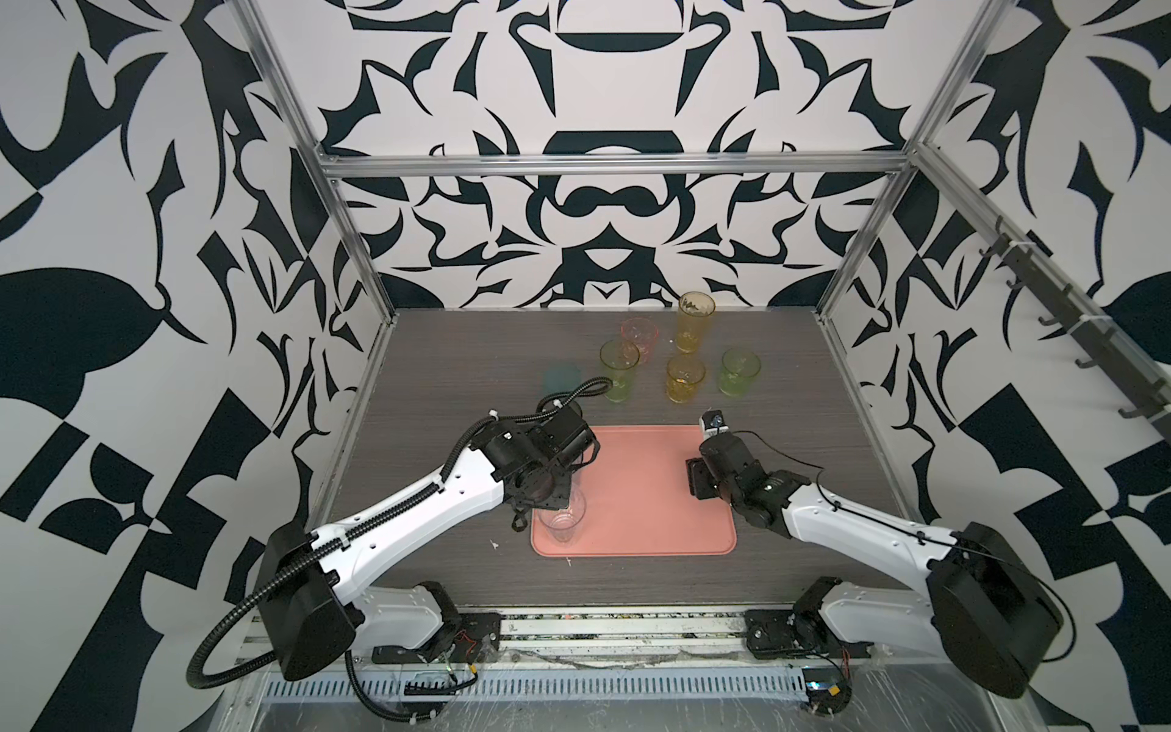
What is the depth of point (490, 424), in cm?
56.3
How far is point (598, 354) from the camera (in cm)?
96.8
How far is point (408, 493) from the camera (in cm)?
46.8
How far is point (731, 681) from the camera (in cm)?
72.2
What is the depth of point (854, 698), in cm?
70.6
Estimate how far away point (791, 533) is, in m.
0.61
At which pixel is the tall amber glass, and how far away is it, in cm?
(693, 322), 111.8 cm
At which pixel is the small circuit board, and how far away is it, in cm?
(828, 693), 71.5 cm
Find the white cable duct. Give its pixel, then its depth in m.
(627, 687), 0.716 m
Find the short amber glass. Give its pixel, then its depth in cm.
(683, 377), 107.8 cm
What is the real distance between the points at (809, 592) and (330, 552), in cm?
65.2
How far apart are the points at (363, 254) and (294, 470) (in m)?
0.52
